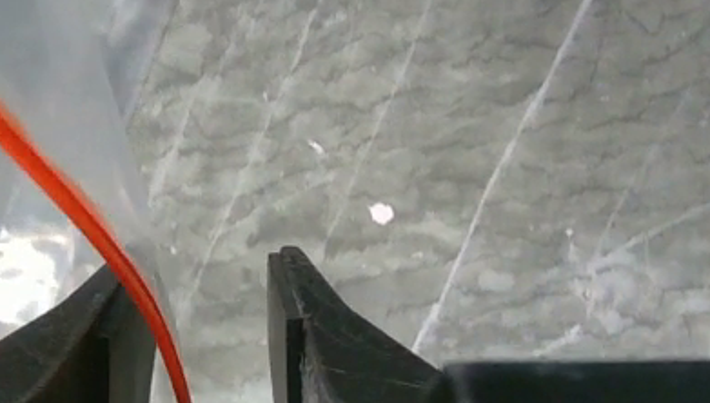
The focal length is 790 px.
Input: The spot at <356, 322> or the spot at <102, 113>, which one's closer?
Output: the spot at <356, 322>
Input: what depth is the spot at <197, 88> at
I need it in centimeters. Round it. Say it as you would aloud.
Output: twenty-seven centimetres
Input: 40 centimetres — is the spot at <683, 100> closer than that to the camera?
Output: yes
Input: Checking: how far is the spot at <623, 126> from my camera right now? I need it in centimeters. Round it. Say it as you would aloud.
Output: twenty-three centimetres
Input: Depth estimate for the spot at <322, 256>, please. I need it in centimeters. Round it. Say it as you would aloud.
Output: twenty-six centimetres
Input: Depth to the spot at <71, 240>, please. I need it in centimeters. Round it. Say it as you would aloud.
Output: twenty-nine centimetres
Input: What's the distance between the spot at <356, 322> and the spot at <623, 126>? I need it in centimeters. Round it. Say it as you would aloud.
Output: sixteen centimetres
